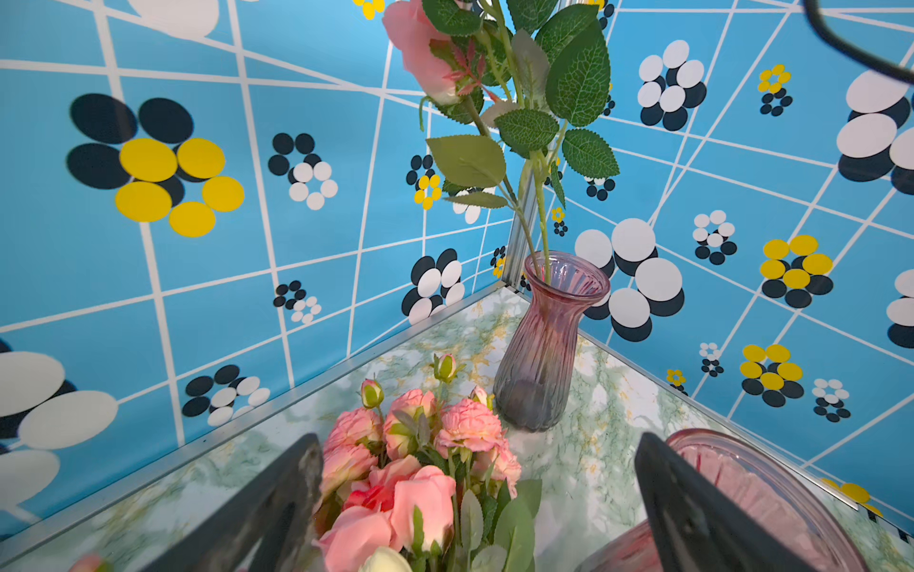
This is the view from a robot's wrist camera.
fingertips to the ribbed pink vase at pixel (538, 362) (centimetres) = 31.8
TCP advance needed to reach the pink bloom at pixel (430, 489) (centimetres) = 10.1
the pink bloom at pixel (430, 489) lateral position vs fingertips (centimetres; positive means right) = -3.6
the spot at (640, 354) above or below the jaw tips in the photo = above
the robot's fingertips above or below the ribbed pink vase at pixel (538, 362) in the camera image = below
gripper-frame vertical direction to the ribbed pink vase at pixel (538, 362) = down
